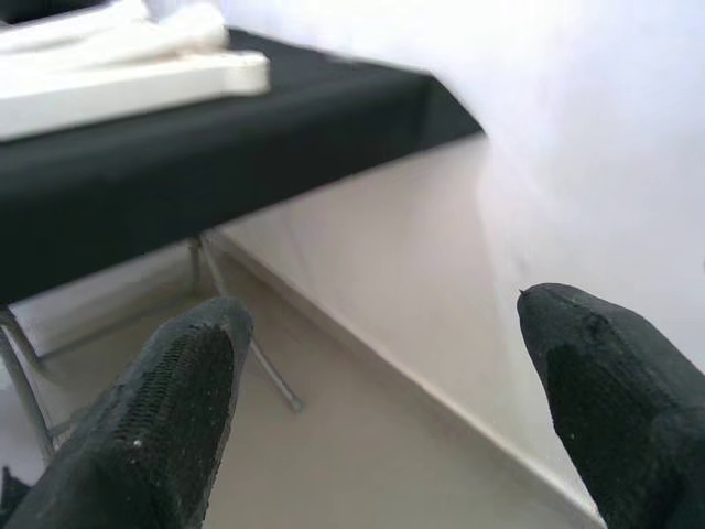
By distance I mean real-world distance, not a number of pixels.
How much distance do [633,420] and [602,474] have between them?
0.51 inches

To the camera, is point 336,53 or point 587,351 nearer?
point 587,351

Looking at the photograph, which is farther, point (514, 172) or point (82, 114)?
point (514, 172)

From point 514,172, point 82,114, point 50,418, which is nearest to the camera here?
point 82,114

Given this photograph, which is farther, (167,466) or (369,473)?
(369,473)

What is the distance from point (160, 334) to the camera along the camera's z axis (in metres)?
0.078

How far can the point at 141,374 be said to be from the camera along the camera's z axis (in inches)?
2.70

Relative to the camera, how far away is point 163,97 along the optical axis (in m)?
0.465

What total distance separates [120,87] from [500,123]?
43.8 centimetres

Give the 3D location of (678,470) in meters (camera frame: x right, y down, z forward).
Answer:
(0.042, 0.027, 0.058)

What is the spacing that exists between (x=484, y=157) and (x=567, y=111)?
5.05 inches

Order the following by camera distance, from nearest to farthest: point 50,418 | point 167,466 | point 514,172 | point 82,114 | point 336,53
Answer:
1. point 167,466
2. point 82,114
3. point 514,172
4. point 336,53
5. point 50,418

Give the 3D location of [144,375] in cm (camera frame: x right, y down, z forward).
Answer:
(-3.2, 1.7, 6.8)

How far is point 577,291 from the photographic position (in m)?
0.087

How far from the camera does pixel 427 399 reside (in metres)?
0.948

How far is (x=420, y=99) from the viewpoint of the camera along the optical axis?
0.566m

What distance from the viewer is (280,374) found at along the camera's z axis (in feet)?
3.348

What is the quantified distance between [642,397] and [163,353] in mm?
73

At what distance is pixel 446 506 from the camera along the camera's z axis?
0.808m

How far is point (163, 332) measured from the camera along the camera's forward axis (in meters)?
0.078

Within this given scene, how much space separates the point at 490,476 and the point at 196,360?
0.908 metres

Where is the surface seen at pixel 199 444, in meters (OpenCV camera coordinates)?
(-0.026, 0.030, 0.073)

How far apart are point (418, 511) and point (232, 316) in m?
0.845
